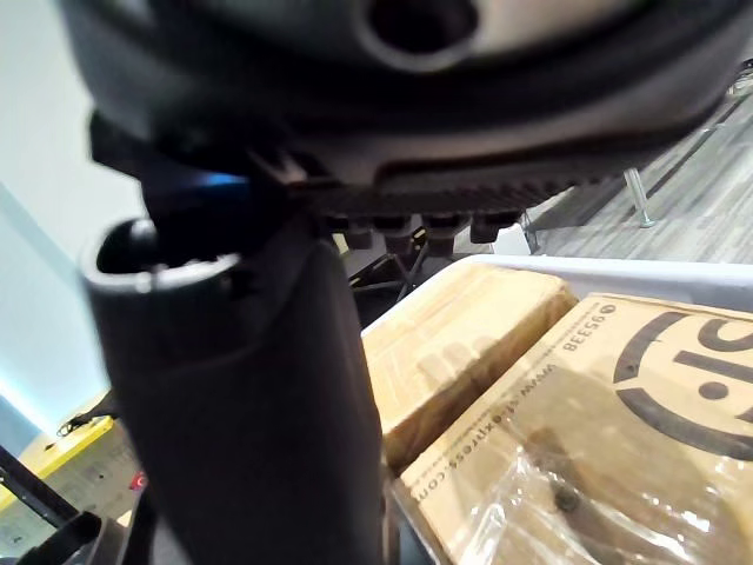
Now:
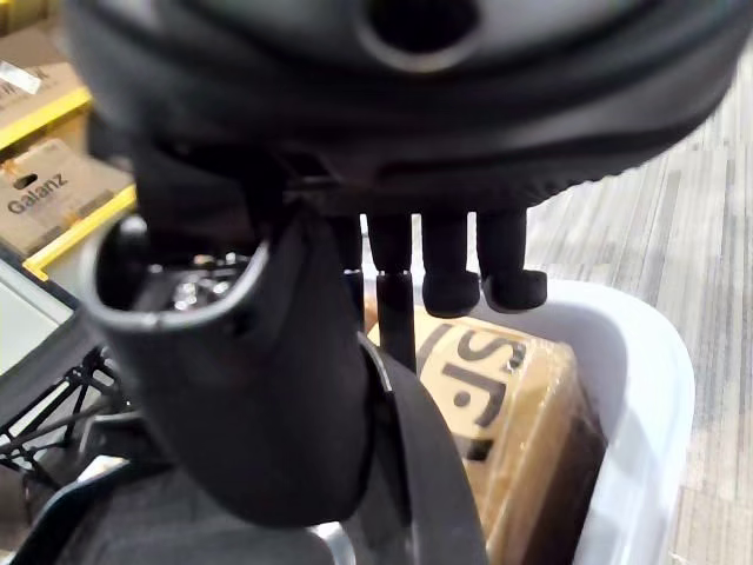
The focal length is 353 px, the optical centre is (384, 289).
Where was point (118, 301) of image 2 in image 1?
on the gripper
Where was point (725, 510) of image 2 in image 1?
out of view
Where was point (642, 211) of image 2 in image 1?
out of view
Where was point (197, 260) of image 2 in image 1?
moved
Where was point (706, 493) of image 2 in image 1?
out of view
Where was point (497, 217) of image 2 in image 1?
on the gripper
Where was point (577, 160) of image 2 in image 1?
on the gripper
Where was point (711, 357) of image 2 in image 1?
out of view
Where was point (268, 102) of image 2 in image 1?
on the gripper
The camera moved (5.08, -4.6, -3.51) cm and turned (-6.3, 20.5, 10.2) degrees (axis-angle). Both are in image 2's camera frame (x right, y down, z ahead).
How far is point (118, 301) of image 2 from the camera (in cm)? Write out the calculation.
Match in image 1: it moves with the camera, so can't triangulate
Depth by eye ~ 5.3 cm
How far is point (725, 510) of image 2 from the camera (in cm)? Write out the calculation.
Match in image 1: out of view, so can't triangulate
Depth by eye ~ 49.0 cm
